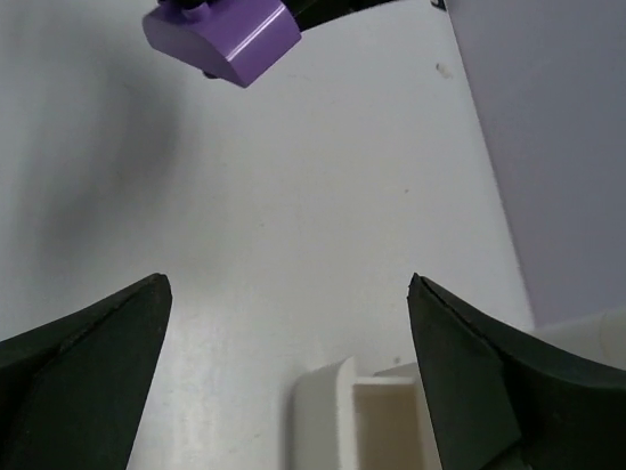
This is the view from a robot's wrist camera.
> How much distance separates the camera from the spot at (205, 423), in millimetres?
Around 339 millimetres.
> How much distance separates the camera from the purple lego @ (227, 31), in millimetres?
Around 157 millimetres.
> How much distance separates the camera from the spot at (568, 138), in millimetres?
Around 547 millimetres.
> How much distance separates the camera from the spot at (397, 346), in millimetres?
Around 450 millimetres.
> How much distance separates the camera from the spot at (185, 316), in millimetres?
Around 365 millimetres.
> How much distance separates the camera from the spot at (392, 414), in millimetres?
Around 408 millimetres.
